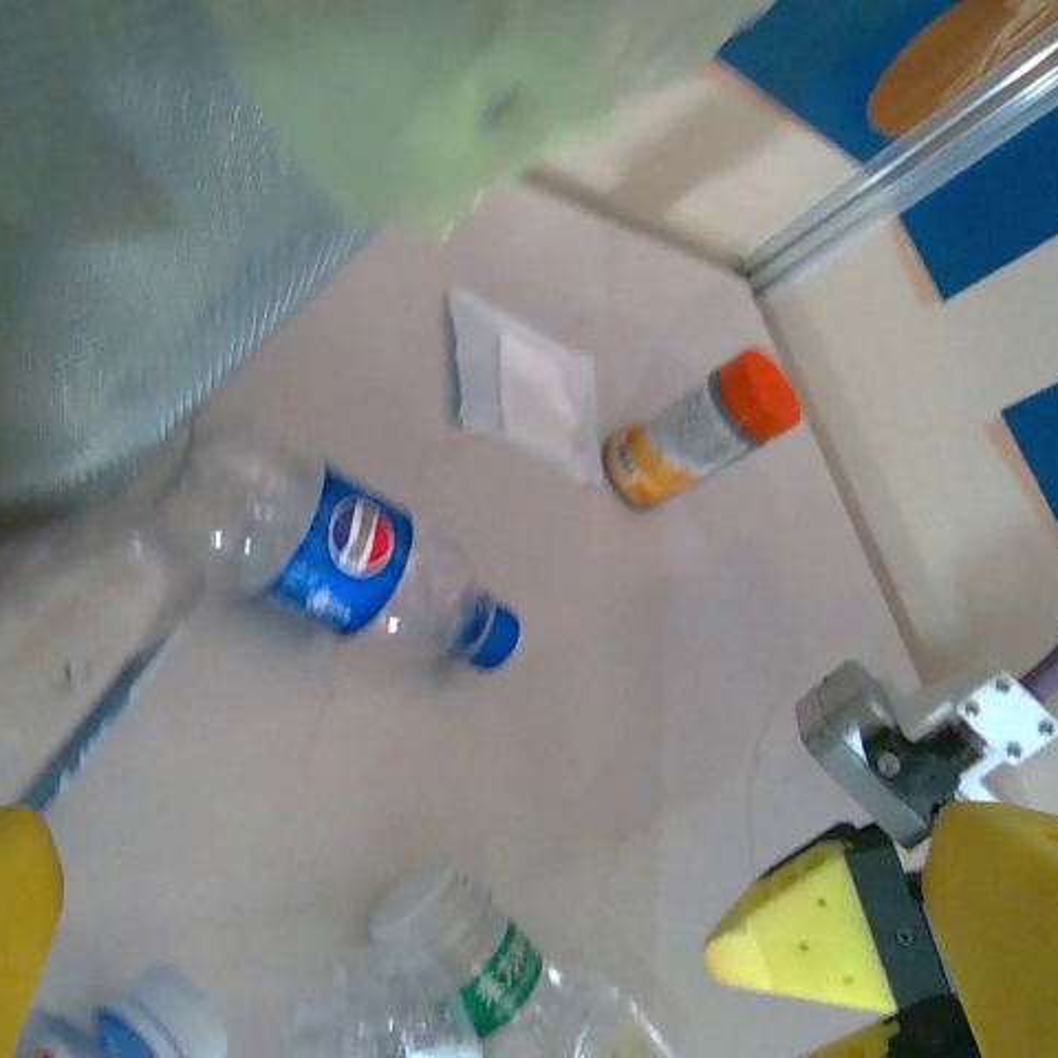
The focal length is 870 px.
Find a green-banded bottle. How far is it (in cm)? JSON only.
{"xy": [474, 970], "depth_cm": 28.0}
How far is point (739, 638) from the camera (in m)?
0.550
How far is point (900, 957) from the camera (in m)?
0.283
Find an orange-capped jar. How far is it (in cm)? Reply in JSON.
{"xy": [706, 430], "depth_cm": 48.2}
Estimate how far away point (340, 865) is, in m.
0.314
